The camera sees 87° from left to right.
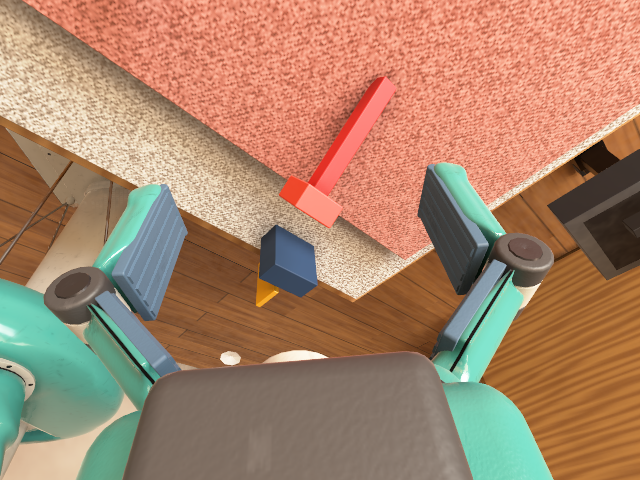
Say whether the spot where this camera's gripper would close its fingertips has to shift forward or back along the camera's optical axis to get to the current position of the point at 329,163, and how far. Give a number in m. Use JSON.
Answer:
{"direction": "forward", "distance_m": 0.255}

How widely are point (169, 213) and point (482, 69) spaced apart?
0.42m

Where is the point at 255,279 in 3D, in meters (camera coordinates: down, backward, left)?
(0.218, -1.870, 0.356)

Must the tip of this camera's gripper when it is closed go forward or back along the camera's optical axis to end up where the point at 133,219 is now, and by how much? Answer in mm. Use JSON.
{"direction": "back", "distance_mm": 26}

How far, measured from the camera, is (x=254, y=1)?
33.5cm

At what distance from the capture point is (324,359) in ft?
0.12

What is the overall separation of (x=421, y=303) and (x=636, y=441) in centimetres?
109.8

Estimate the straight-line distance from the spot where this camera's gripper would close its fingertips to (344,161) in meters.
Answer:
0.27

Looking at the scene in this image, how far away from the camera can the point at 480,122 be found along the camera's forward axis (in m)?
0.45

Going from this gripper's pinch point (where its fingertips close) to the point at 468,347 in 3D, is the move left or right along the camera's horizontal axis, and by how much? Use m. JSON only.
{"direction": "right", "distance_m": 0.041}

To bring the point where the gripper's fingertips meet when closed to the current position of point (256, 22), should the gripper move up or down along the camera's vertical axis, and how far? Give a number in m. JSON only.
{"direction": "up", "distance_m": 0.206}

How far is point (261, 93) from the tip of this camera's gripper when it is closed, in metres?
0.31

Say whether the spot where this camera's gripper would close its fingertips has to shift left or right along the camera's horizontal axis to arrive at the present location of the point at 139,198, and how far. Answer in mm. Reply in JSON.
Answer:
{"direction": "left", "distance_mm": 55}

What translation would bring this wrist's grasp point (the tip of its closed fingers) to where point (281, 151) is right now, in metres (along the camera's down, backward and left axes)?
(-0.102, -0.318, 0.044)

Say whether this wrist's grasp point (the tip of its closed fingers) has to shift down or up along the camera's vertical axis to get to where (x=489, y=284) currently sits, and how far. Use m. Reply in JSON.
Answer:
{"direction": "down", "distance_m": 0.028}

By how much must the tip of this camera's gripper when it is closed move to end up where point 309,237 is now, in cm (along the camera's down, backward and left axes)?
(1.2, -48.2, 1.2)

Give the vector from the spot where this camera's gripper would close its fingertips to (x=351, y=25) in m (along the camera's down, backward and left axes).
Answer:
(-0.209, -0.221, -0.041)

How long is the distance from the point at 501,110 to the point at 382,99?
6.65 inches

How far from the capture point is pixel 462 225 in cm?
10.4

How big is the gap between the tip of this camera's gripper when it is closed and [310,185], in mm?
238
